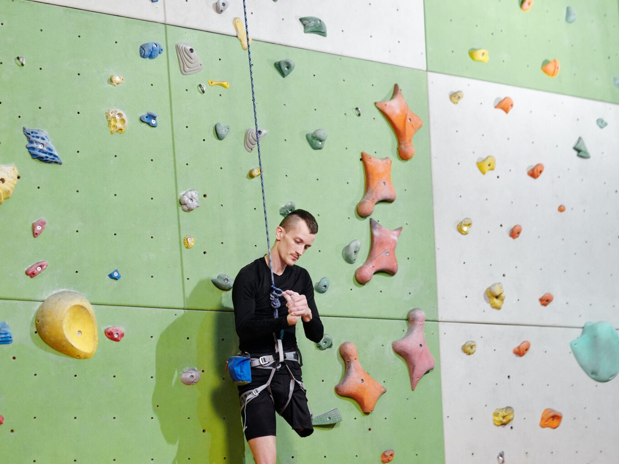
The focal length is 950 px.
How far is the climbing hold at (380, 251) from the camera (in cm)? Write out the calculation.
Edge pixels: (377, 221), (359, 283)
Actual size ~ 30.7 cm
Size in pixels = sqrt((377 - 359)**2 + (283 - 221)**2) = 65 px
Depth = focal length * actual size / size in pixels = 950 * 30.7 / 65 = 448.7 cm
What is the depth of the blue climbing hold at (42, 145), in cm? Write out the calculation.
Edge pixels: (23, 127), (61, 163)
Actual size ~ 20.9 cm
Size in pixels = sqrt((61 - 23)**2 + (163 - 127)**2) = 52 px
Depth = focal length * actual size / size in pixels = 950 * 20.9 / 52 = 381.8 cm
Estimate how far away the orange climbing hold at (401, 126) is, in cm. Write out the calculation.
Edge pixels: (382, 101), (409, 159)
Actual size ~ 31.8 cm
Size in pixels = sqrt((409 - 382)**2 + (159 - 101)**2) = 64 px
Depth = focal length * actual size / size in pixels = 950 * 31.8 / 64 = 472.0 cm
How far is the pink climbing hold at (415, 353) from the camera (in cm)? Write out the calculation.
Edge pixels: (418, 308), (413, 390)
Actual size ~ 38.8 cm
Size in pixels = sqrt((418 - 413)**2 + (390 - 308)**2) = 82 px
Depth = focal length * actual size / size in pixels = 950 * 38.8 / 82 = 449.5 cm
